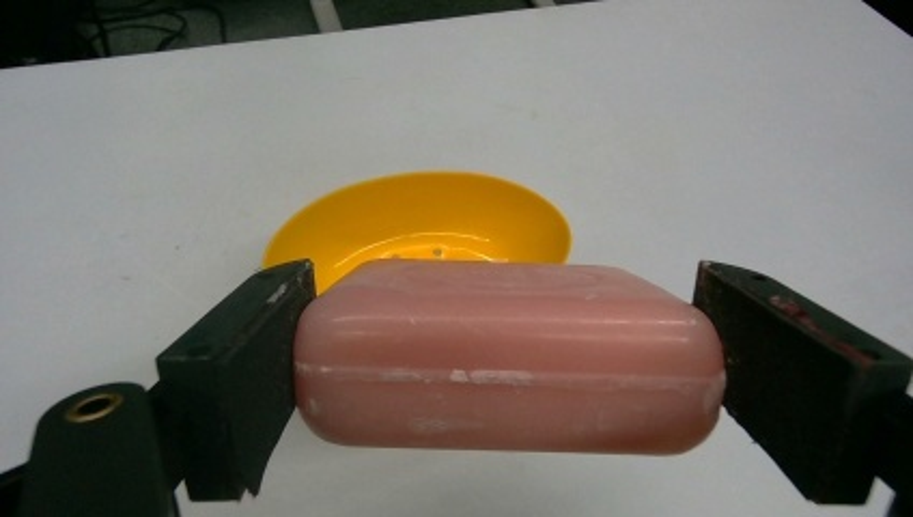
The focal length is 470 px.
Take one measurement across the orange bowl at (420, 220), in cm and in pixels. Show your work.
True size ≈ 12.4 cm
Edges: (267, 246), (555, 208)
Size in the image = sqrt((555 - 267)^2 + (246 - 208)^2) = 290 px
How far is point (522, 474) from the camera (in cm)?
20.3
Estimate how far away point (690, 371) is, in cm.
7.4
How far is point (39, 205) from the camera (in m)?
0.246
